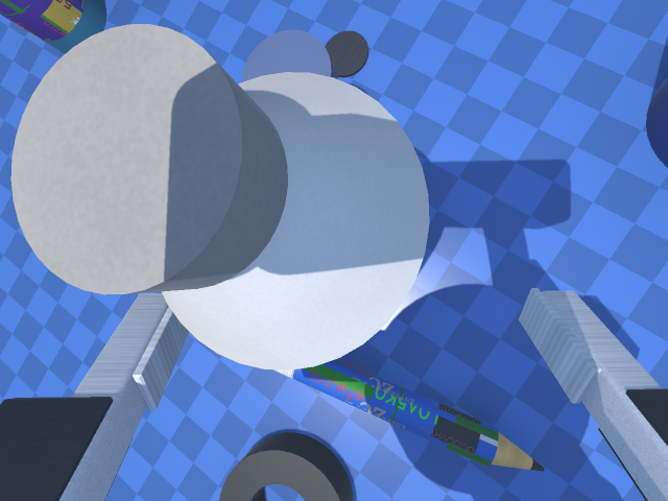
The 3D distance between the marker located at x=414, y=413 and the point at x=507, y=355 comes to 2.0 inches.
Seen from the camera, of the point at x=275, y=13 and the bottle located at x=210, y=193 the further one is the point at x=275, y=13.
Looking through the camera, the point at x=60, y=299 is about 8.7 inches away.
Taking the marker located at x=414, y=413 as the reference, the point at x=434, y=33 is farther away by 0.9 inches.
